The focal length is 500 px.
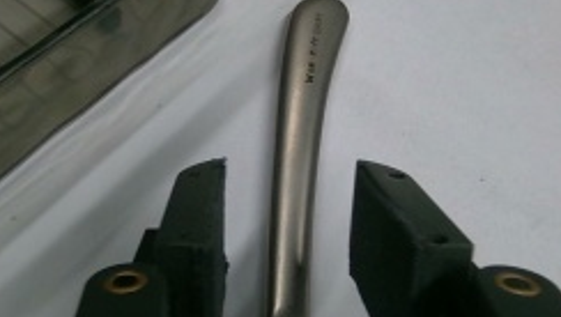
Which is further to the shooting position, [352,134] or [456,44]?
[456,44]

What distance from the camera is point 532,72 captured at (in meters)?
0.172

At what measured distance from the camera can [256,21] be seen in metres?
0.165

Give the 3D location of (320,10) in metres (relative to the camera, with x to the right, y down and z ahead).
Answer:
(0.013, -0.048, 0.162)

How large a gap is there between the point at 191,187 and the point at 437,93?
0.330 feet

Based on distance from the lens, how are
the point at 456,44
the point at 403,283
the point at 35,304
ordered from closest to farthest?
1. the point at 403,283
2. the point at 35,304
3. the point at 456,44

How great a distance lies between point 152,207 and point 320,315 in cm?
5.0

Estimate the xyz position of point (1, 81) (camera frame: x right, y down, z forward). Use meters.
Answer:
(-0.060, -0.017, 0.104)

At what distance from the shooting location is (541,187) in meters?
0.150

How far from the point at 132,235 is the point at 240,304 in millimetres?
32

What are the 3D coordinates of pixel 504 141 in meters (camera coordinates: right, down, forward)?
(0.068, -0.005, 0.156)

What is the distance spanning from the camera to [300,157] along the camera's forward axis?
0.136m

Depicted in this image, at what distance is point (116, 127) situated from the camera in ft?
0.454

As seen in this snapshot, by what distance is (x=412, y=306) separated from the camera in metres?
0.073

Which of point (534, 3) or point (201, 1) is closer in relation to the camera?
point (201, 1)

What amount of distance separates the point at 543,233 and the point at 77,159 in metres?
0.130

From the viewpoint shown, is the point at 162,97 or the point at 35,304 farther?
the point at 162,97

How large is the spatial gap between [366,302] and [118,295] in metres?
0.046

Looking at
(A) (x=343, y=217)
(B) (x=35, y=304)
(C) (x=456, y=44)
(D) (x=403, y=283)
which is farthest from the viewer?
(C) (x=456, y=44)

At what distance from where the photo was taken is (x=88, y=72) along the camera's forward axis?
0.127 meters

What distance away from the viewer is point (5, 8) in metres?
0.151

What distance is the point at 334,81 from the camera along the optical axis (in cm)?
15.8

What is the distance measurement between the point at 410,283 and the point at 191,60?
0.345 feet
